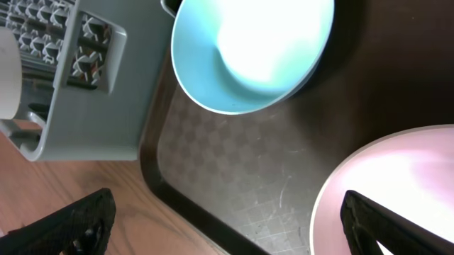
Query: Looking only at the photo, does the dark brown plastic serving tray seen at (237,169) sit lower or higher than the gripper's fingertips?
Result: Higher
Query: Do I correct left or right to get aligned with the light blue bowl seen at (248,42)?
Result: Right
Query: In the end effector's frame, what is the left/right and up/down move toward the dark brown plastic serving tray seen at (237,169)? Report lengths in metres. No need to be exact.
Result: Right 0.01 m, down 0.05 m
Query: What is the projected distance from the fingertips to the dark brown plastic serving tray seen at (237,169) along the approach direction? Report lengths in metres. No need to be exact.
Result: Roughly 0.10 m
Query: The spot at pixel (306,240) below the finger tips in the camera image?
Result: Yes
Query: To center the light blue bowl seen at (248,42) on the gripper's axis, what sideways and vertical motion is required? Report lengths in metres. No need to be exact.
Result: Right 0.02 m, up 0.05 m
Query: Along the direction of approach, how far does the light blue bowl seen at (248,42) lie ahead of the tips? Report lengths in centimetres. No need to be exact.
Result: Roughly 14 cm
